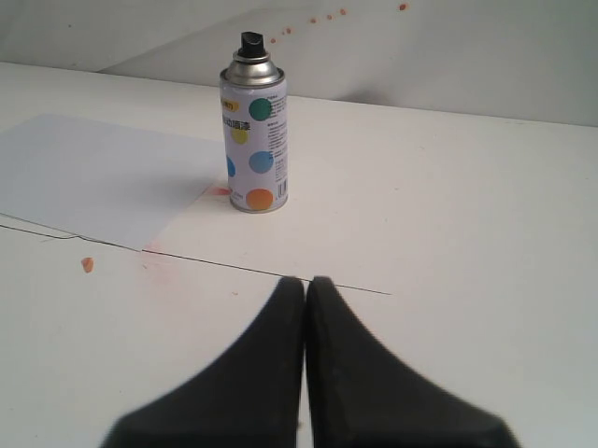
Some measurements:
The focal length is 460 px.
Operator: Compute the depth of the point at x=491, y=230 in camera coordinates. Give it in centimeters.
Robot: 44.7 cm
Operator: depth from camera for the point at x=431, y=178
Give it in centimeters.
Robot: 52.7 cm
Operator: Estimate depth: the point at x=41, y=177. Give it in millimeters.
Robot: 515 mm
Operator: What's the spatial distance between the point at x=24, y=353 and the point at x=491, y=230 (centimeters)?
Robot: 40.3 cm
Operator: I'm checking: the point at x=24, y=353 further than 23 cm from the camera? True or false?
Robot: true
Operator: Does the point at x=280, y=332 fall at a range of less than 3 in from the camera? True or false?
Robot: false
